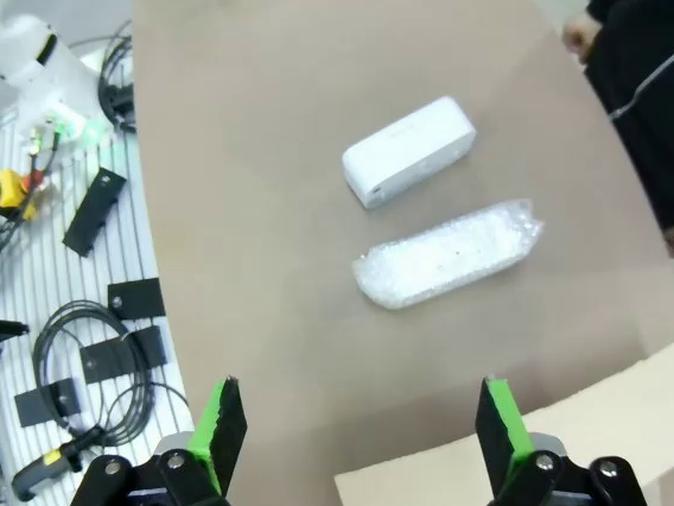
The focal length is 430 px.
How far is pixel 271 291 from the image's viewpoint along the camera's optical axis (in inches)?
17.89

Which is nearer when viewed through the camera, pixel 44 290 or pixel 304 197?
pixel 304 197

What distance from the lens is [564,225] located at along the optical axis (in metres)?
0.444

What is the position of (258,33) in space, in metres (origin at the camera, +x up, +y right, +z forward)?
(0.304, -0.109, 0.540)

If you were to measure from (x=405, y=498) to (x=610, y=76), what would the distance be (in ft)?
1.922

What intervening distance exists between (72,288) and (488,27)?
29.88 inches

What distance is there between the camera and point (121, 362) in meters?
0.582

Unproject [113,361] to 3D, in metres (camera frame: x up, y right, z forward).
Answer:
(-0.164, -0.342, 0.584)

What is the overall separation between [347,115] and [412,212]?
0.465ft

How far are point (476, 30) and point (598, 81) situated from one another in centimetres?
20.4

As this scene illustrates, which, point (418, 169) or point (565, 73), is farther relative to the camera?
point (565, 73)

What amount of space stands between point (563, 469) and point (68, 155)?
2.801 ft

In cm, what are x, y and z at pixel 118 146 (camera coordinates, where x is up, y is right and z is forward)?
(19.2, -39.1, 68.9)

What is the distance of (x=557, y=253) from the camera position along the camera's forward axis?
438 mm

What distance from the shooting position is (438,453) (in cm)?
29.0

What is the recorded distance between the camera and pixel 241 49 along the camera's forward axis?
0.536 metres

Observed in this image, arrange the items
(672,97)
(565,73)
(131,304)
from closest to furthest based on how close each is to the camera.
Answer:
(672,97), (565,73), (131,304)

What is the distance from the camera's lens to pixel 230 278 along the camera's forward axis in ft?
1.514

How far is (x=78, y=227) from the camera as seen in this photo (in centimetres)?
63.8

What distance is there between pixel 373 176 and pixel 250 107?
0.210 m

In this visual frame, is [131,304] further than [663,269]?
Yes

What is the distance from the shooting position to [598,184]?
0.451 meters

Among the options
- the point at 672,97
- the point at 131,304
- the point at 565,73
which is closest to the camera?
the point at 672,97
